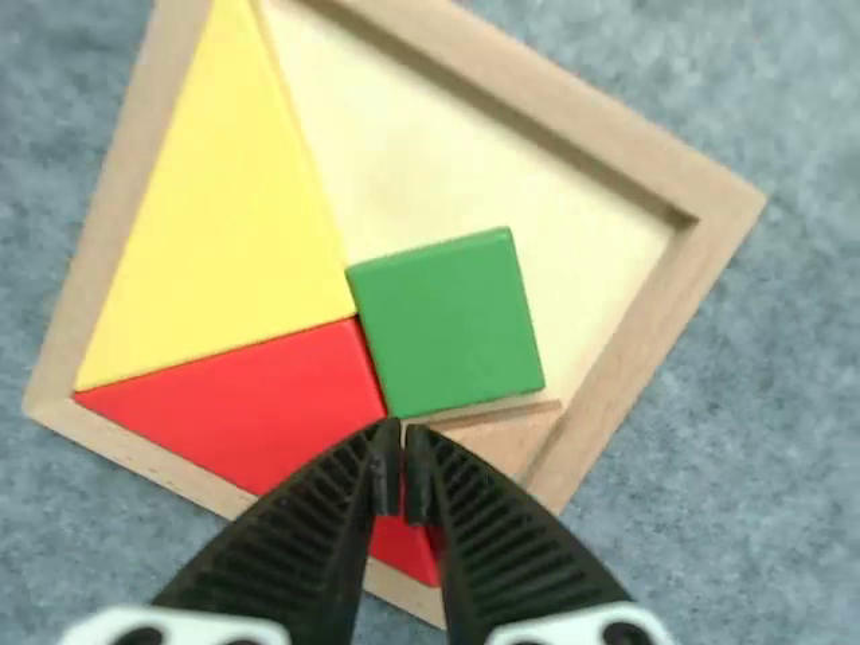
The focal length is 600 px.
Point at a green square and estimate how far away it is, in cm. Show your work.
Position in the image: (446, 321)
Opposite edges: (427, 245), (464, 406)
Apparent size = sqrt((464 - 427)^2 + (406 - 245)^2) = 165 px
Actual size ≈ 3.6 cm
Depth = focal length * actual size / apparent size = 600 * 3.6 / 165 = 13.1 cm
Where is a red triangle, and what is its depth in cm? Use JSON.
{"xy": [257, 410], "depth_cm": 13.6}
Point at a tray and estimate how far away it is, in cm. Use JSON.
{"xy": [702, 254], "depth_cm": 12.4}
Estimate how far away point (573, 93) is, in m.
0.12
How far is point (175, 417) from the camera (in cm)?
13.8
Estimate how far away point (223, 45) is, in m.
0.12
